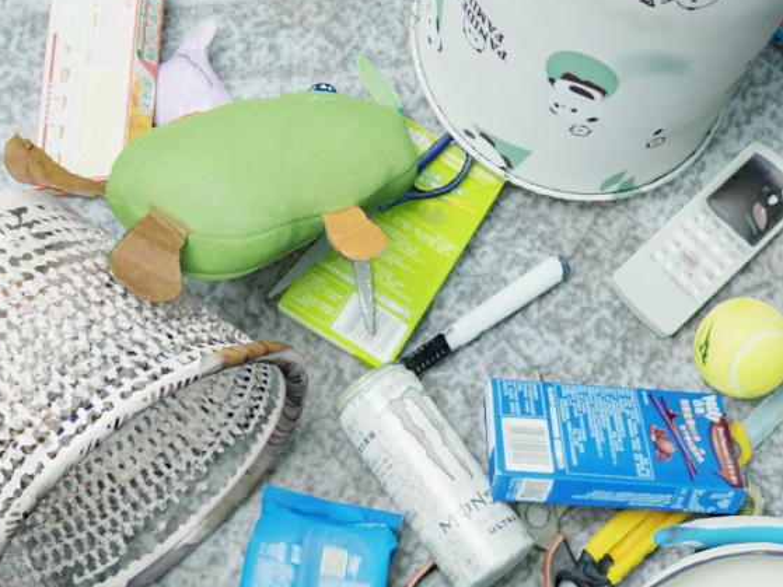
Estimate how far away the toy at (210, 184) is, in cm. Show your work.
Edges: (15, 179), (403, 117)
Physical span across the view ~ 22.9 cm
Apparent span = sqrt((403 - 15)**2 + (179 - 117)**2) = 393 px
Focal length ~ 1290 px
Distance from the camera = focal length * physical span / apparent span = 1290 * 22.9 / 393 = 75.2 cm
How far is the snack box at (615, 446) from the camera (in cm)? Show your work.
Edges: (487, 439), (738, 454)
Physical span across the view ~ 15.8 cm
Apparent span = sqrt((738 - 487)**2 + (454 - 439)**2) = 251 px
Distance from the camera = focal length * physical span / apparent span = 1290 * 15.8 / 251 = 81.2 cm
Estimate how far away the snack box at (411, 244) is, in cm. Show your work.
Edges: (457, 147), (327, 342)
Physical span across the view ~ 15.6 cm
Apparent span = sqrt((457 - 327)**2 + (342 - 147)**2) = 234 px
Distance from the camera = focal length * physical span / apparent span = 1290 * 15.6 / 234 = 86.0 cm
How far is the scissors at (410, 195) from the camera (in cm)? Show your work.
Edges: (434, 141), (371, 333)
Physical span across the view ~ 13.1 cm
Apparent span = sqrt((434 - 371)**2 + (333 - 141)**2) = 202 px
Distance from the camera = focal length * physical span / apparent span = 1290 * 13.1 / 202 = 83.7 cm
